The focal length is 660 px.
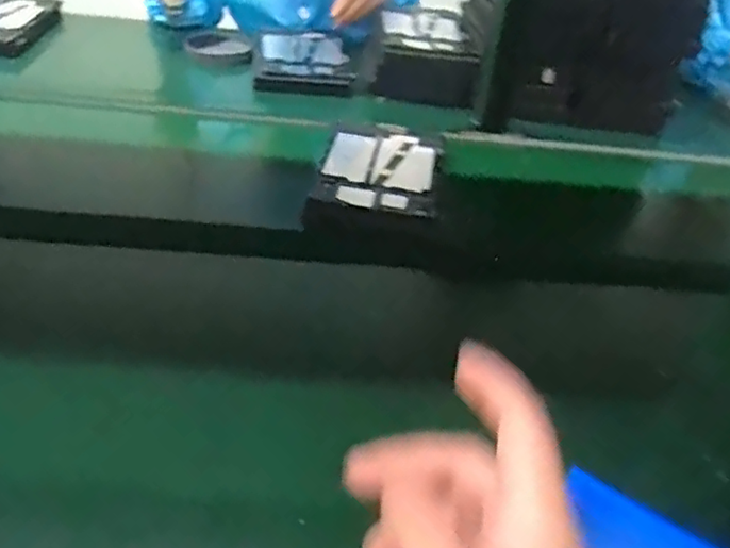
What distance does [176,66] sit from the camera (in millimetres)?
1122

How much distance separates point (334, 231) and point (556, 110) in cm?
51.5

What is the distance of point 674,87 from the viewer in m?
1.042

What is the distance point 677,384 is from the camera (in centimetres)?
62.3

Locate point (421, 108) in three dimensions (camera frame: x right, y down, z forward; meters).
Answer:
(0.090, -0.263, 1.056)

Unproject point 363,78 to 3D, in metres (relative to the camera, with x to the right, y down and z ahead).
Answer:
(-0.002, -0.306, 1.041)

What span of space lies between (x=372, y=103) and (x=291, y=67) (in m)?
0.142

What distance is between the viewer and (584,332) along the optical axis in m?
0.664

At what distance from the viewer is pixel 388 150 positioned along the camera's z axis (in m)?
0.868

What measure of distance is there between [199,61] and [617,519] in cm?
98.7

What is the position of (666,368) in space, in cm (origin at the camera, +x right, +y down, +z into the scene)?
(28.7, 9.0, 63.0)

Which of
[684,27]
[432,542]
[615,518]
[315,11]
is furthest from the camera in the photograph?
[315,11]

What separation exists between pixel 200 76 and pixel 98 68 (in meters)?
0.189

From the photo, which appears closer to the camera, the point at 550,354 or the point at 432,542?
the point at 432,542

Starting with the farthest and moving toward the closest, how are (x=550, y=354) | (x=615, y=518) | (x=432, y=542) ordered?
1. (x=550, y=354)
2. (x=615, y=518)
3. (x=432, y=542)

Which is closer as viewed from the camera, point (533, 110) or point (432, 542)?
point (432, 542)

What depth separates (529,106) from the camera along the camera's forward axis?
1.046 metres

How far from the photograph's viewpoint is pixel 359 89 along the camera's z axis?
1050mm

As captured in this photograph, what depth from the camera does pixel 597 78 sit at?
1035 millimetres

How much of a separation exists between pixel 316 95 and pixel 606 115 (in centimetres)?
46.4

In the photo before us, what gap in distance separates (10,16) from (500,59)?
0.812 metres

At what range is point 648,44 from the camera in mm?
1005
